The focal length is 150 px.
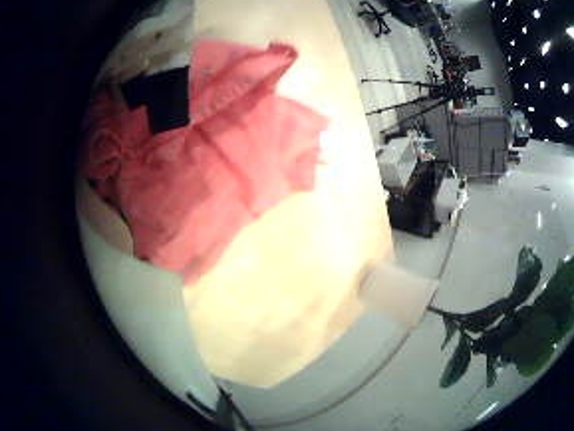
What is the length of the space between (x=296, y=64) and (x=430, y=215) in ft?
4.116

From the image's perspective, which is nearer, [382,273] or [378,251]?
[382,273]

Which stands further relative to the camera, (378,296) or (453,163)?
(453,163)

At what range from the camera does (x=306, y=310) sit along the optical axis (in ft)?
1.186

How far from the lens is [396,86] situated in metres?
1.174

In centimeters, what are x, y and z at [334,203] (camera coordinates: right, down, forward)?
(10.1, -2.4, 31.2)

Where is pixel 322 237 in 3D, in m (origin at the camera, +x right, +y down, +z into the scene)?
(0.075, 0.049, 0.322)

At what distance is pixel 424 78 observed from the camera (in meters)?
1.456

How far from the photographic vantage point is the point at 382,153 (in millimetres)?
1044

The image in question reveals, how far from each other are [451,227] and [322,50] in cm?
154.6

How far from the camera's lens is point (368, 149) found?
12.27 inches

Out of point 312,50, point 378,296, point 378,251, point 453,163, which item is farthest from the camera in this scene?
point 453,163

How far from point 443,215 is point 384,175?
60.2 cm

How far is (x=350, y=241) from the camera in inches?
14.32

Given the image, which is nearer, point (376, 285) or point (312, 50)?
point (312, 50)

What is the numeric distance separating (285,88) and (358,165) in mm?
236

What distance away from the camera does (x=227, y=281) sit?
0.870 ft

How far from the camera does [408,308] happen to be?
288 millimetres

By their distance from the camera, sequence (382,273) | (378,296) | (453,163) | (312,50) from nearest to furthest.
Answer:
1. (312,50)
2. (378,296)
3. (382,273)
4. (453,163)

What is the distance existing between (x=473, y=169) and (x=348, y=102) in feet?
6.699

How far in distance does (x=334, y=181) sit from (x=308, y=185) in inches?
3.19

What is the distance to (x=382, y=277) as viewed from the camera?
0.395 metres

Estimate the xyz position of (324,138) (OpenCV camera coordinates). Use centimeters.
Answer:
(6.7, -15.1, 26.1)
